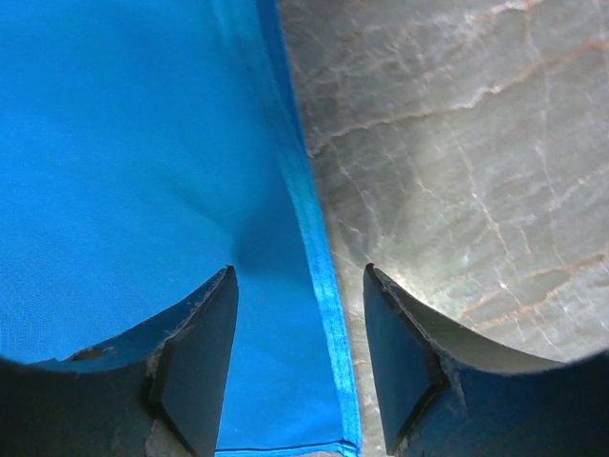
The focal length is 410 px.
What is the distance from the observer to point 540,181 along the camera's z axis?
0.14 m

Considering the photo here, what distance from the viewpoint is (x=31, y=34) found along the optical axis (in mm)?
114

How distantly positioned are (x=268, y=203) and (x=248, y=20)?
57mm

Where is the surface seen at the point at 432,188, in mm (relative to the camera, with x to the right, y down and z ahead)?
(44, -13, 140)

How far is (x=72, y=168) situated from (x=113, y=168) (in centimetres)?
1.4

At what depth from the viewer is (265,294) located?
0.16 meters

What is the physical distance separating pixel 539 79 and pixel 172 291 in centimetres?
14.5

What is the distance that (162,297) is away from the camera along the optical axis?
0.16m

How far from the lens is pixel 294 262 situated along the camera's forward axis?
0.15 meters

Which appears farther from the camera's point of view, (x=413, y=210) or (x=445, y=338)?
(x=413, y=210)

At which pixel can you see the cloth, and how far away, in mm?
[74, 143], 130 mm

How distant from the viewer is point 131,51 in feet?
0.38

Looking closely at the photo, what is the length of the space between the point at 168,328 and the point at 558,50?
0.13 meters

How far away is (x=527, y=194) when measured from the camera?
0.463 ft

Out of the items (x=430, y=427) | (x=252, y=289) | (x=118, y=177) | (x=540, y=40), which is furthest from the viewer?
(x=252, y=289)

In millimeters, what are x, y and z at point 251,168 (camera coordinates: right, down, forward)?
(-17, -20, 135)

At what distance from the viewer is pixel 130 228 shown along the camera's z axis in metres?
0.15

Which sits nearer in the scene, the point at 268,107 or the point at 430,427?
the point at 430,427
